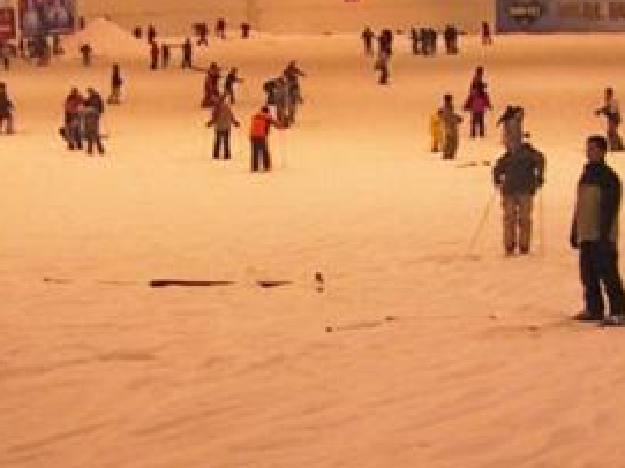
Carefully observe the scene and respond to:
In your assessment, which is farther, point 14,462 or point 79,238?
point 79,238

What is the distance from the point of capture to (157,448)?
336 inches

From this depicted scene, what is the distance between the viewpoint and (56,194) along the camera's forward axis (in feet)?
69.8

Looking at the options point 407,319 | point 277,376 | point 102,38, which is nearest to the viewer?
point 277,376

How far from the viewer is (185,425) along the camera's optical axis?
29.7 ft

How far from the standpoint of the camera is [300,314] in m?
12.6

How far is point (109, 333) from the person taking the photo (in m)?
11.8

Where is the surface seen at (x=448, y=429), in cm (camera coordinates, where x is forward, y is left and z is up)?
(901, -80, -115)

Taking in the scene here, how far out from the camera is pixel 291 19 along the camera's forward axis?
69778 millimetres

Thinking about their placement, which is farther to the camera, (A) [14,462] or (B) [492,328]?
(B) [492,328]

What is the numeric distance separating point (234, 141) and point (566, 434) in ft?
64.1

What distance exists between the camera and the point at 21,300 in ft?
43.3

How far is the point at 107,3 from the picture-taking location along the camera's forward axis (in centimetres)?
7154

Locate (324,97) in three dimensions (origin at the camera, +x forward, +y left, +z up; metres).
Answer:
(37.33, -0.28, 3.33)

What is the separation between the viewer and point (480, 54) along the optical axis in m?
54.2

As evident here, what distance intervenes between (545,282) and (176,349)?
14.6 ft

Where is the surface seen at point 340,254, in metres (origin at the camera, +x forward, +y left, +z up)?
(15.86, -0.29, -0.22)

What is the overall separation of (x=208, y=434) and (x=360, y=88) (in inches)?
1233

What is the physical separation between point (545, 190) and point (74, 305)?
394 inches

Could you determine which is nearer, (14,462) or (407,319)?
(14,462)

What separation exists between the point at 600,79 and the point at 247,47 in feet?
72.9

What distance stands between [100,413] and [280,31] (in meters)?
61.4

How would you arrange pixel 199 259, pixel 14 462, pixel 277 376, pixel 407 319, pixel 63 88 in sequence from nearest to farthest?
pixel 14 462 → pixel 277 376 → pixel 407 319 → pixel 199 259 → pixel 63 88
